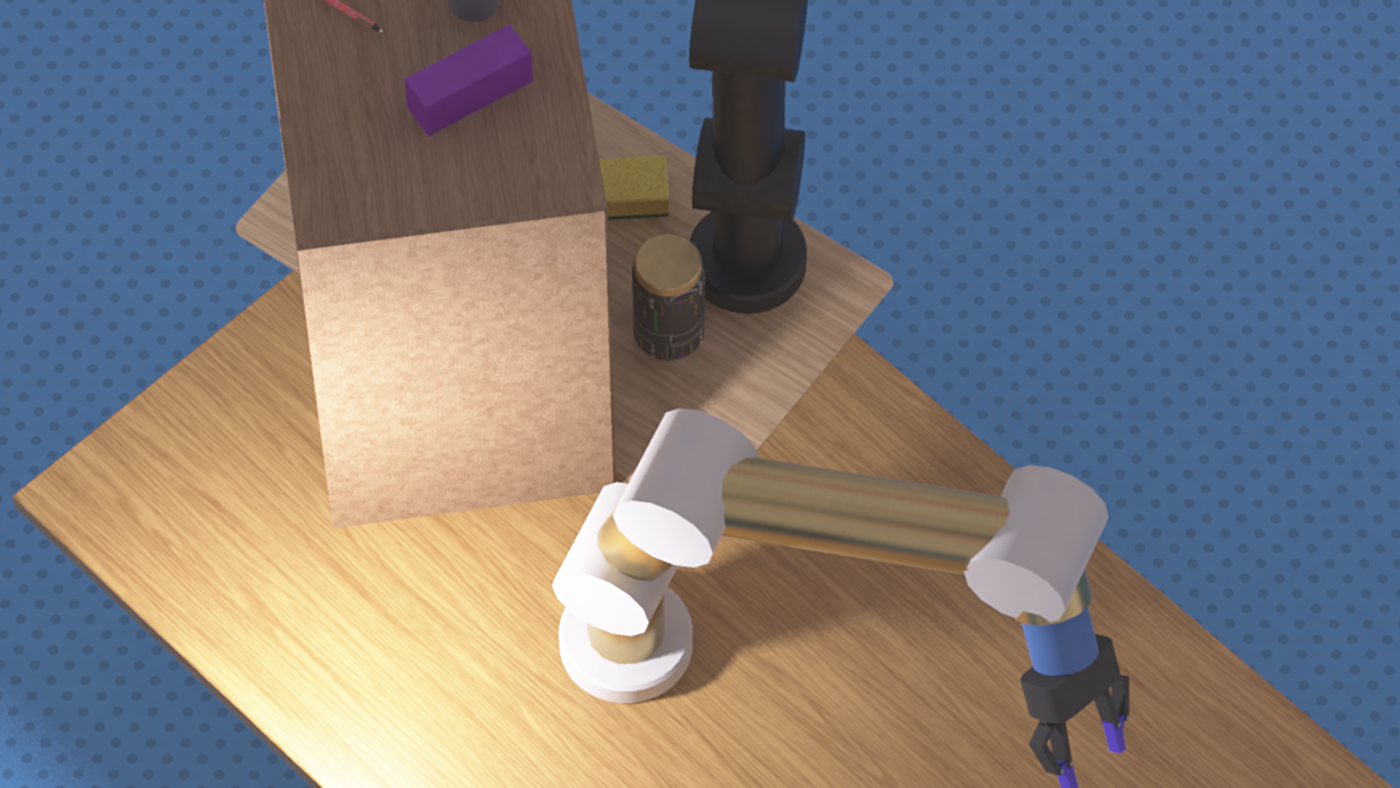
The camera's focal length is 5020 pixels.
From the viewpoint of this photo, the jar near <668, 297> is 545 centimeters away.
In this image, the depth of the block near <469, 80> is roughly 502 centimeters.
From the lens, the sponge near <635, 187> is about 564 centimeters away.
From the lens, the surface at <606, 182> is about 564 centimeters away.
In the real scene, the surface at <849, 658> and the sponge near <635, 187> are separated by 62 centimeters, point to point.
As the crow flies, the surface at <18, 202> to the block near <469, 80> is 159 centimeters.
